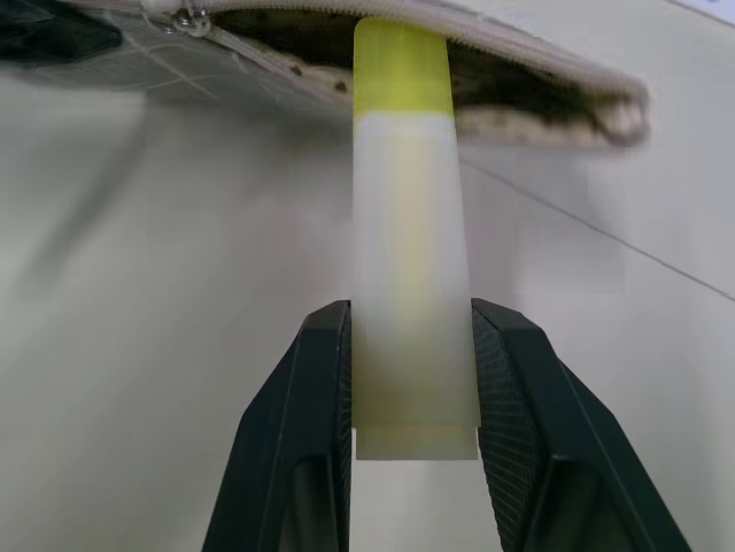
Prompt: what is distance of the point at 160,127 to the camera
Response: 223mm

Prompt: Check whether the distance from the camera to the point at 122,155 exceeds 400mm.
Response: no

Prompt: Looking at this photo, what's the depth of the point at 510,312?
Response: 84mm

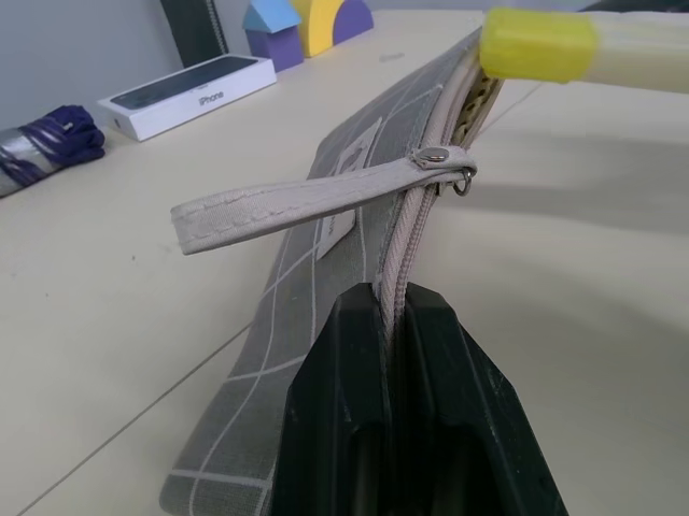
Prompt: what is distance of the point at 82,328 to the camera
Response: 216mm

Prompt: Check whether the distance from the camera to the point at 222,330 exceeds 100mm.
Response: yes

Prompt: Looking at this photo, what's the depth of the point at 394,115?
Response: 135mm

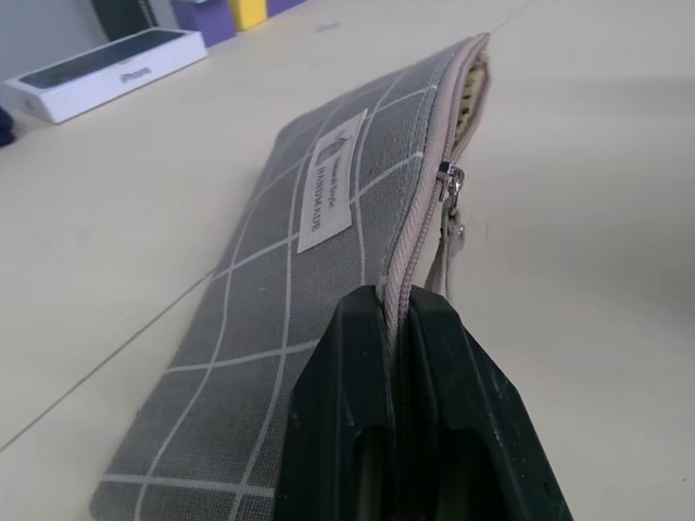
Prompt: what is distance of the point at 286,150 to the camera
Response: 204mm

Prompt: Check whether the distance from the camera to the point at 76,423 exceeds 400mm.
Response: no

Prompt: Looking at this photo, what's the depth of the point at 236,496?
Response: 101mm

